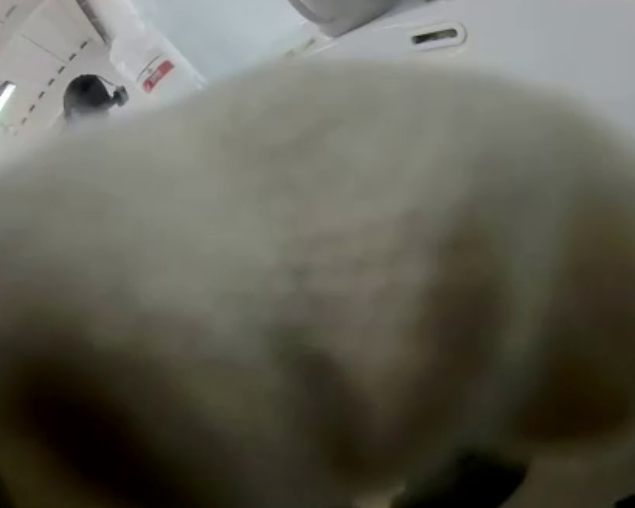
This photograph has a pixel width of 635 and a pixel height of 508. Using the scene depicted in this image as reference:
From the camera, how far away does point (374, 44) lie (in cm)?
17.3

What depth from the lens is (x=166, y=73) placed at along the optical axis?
2.891 feet

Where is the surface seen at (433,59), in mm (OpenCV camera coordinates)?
(94, -158, 144)

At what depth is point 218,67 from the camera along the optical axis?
65.8cm

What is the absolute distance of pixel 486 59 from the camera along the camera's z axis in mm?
113

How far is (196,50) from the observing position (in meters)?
0.686

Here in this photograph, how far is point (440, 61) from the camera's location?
0.141 m

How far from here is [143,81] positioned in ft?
2.834

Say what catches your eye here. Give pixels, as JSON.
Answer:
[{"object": "bag", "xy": [297, 274]}]

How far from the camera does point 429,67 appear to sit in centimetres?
15.1

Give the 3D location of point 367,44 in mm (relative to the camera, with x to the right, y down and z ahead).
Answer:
(47, -205, 179)
